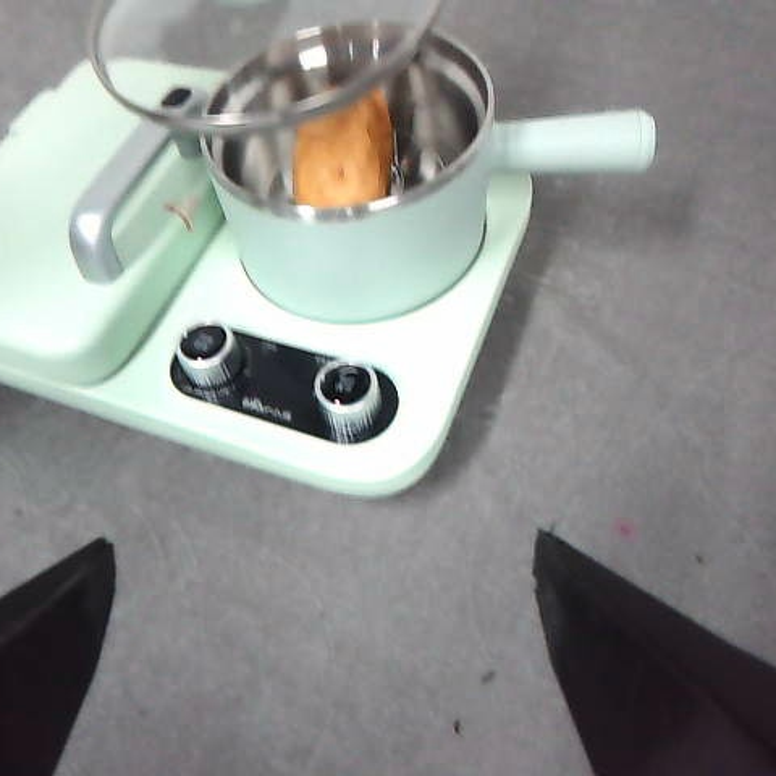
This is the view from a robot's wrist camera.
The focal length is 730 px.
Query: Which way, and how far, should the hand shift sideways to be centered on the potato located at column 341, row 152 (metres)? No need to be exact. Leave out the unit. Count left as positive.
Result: -0.01
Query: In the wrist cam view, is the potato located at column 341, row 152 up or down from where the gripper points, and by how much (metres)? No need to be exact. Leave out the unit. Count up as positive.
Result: +0.05
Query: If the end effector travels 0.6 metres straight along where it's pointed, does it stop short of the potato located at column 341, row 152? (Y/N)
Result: N.
